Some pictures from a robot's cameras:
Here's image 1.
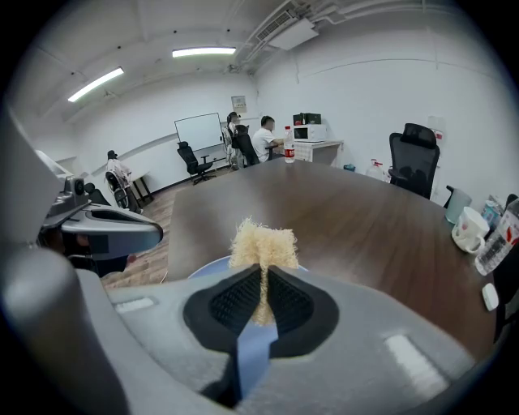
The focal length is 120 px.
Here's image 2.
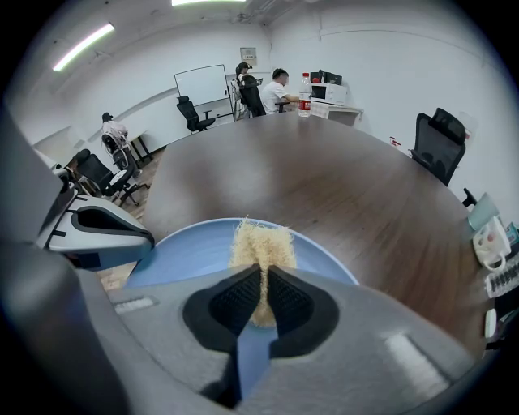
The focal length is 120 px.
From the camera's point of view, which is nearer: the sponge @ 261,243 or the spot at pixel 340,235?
the sponge @ 261,243
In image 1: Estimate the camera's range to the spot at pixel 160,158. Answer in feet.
9.2 feet
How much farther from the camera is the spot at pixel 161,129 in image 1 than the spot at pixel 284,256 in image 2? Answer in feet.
8.1 feet
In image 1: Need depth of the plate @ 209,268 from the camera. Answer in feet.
0.6 feet
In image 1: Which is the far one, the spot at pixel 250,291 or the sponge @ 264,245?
the sponge @ 264,245
